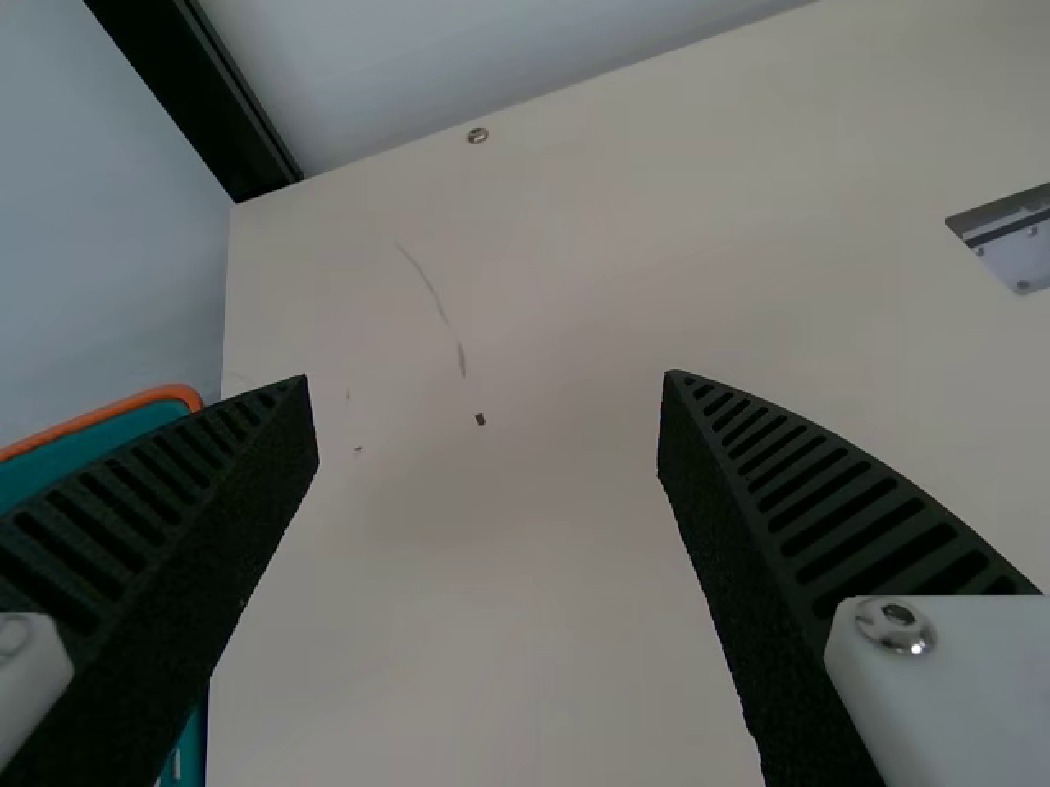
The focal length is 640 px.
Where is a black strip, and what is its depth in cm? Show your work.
Pixel: (169, 41)
Edge pixels: (166, 110), (231, 61)
Apparent size = √((231 - 166)² + (110 - 61)²) = 81 px
Actual size ≈ 4.8 cm
Distance = focal length × actual size / apparent size = 640 × 4.8 / 81 = 37.9 cm
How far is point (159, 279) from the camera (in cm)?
51.8
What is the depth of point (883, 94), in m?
0.351
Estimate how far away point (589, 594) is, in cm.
23.8
